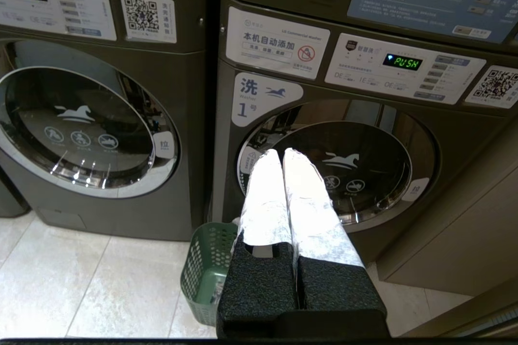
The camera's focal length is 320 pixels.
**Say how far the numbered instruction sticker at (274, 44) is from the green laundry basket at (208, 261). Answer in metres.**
Roughly 0.811 metres.

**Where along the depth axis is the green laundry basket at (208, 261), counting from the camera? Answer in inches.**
Roughly 45.2 inches.

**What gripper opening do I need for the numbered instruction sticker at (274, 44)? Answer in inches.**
Roughly 3.9 inches.

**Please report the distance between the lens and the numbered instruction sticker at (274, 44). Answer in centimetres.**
Roughly 60.8 centimetres.

